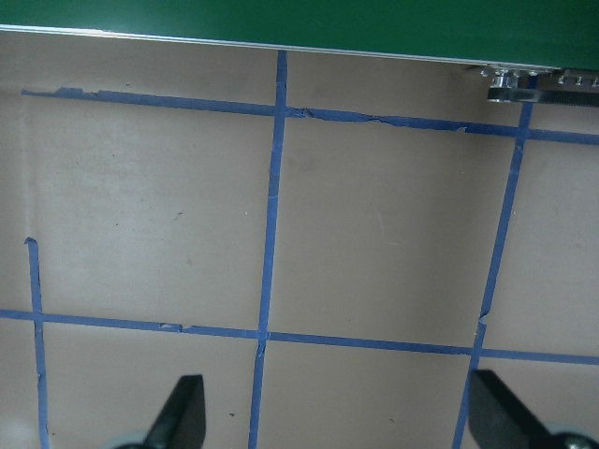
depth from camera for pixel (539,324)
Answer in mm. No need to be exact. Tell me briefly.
Somewhere near 476 mm.

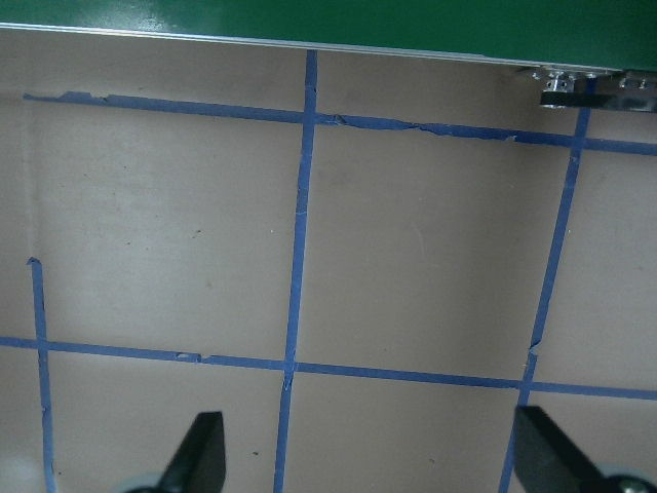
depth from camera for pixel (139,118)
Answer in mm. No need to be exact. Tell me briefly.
Somewhere near 418 mm.

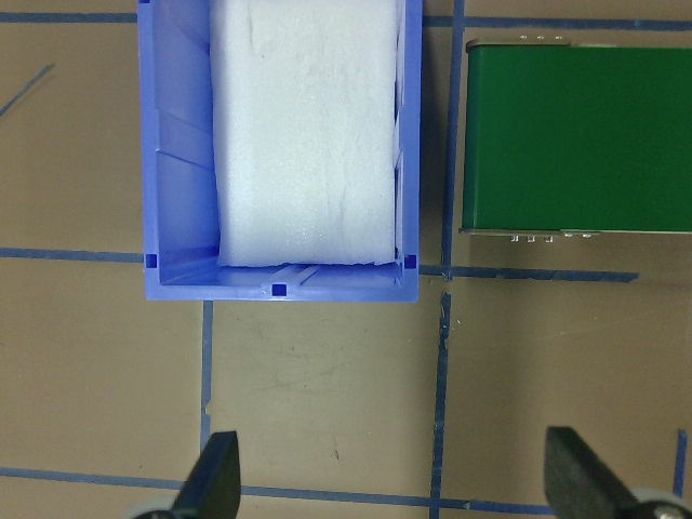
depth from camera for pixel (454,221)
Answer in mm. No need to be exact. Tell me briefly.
Somewhere near 489 mm.

